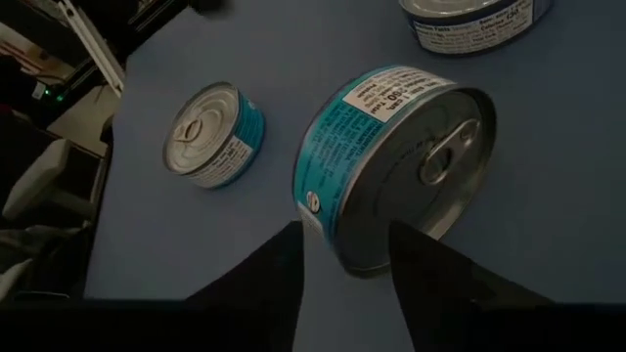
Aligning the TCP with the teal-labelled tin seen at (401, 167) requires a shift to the right.
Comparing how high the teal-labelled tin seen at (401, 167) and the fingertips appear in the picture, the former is higher.
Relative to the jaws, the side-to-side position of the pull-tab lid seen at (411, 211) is 28 millimeters right.
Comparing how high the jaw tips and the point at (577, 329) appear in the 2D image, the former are higher.
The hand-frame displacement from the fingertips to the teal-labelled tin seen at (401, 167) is 19 millimeters right, 20 millimeters up and 8 millimeters forward.
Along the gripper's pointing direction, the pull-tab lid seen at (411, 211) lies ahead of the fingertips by 20 millimeters.
